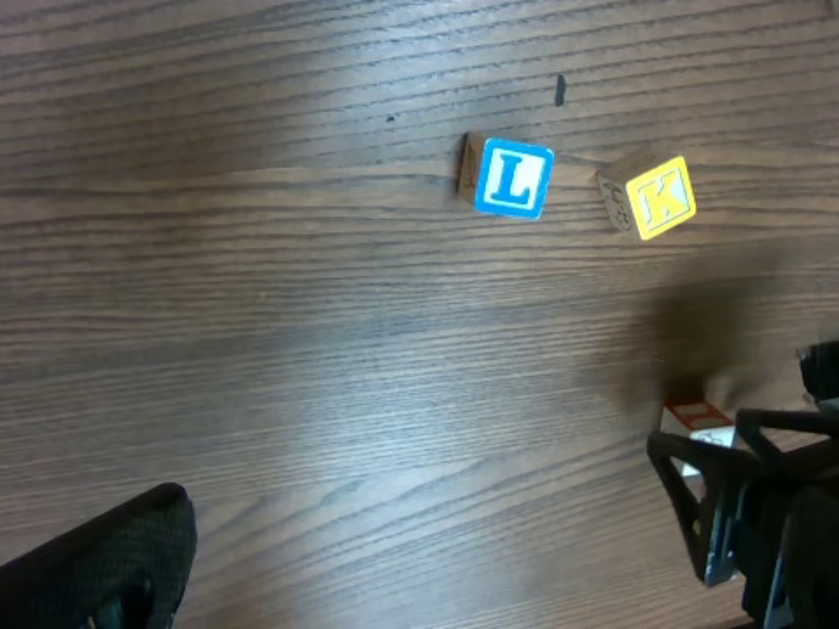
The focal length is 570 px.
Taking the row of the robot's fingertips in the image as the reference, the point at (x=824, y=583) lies below it.
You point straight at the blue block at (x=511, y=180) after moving 1.3 centimeters right and 1.9 centimeters up.
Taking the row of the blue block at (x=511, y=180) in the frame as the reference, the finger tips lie below it.
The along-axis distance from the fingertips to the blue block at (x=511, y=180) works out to 16.5 centimeters.
